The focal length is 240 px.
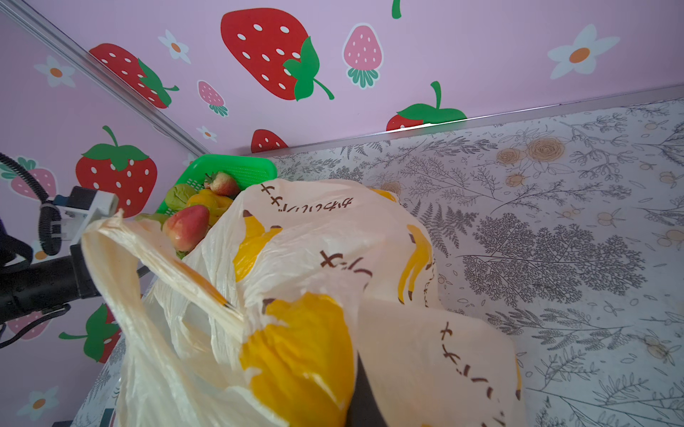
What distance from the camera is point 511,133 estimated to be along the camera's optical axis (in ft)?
1.169

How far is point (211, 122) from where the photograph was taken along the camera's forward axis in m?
0.680

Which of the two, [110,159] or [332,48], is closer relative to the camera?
[332,48]

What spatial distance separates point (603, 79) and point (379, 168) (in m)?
0.319

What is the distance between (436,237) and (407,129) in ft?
0.790

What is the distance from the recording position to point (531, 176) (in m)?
0.315

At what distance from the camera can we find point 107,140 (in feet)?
2.068

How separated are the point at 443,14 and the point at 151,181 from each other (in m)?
0.817

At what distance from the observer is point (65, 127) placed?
56.9cm

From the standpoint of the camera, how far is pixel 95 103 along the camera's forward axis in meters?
0.611

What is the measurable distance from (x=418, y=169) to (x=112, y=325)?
856mm

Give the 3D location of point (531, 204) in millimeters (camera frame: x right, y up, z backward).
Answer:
(243, 3, -299)

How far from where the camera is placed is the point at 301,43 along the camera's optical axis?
0.409 m

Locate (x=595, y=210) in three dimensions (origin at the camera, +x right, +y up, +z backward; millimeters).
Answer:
(288, -3, -267)

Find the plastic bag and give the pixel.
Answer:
(333,240)

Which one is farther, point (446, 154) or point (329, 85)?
point (329, 85)

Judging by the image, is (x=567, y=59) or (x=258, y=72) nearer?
(x=567, y=59)

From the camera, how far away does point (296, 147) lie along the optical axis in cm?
65.4
